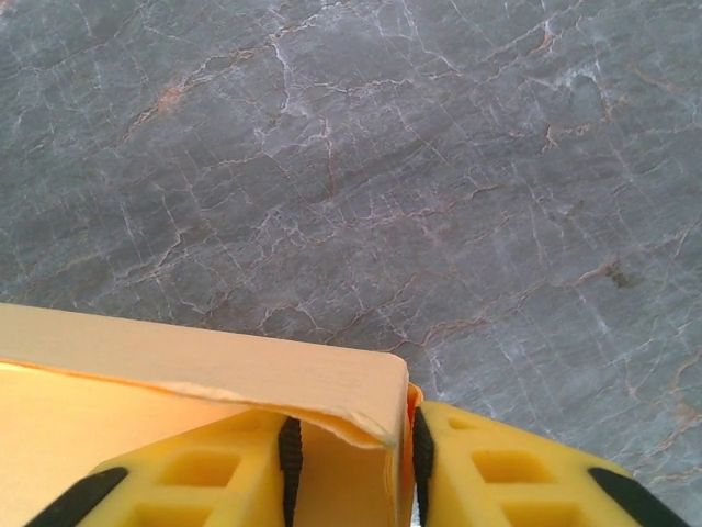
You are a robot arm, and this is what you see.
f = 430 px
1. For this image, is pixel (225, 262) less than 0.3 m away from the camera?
Yes
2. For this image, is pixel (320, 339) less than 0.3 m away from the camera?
Yes
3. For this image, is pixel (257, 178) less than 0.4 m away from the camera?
Yes
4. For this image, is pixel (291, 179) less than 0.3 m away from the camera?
Yes
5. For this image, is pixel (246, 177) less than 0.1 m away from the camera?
No
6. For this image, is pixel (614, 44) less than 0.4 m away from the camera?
Yes
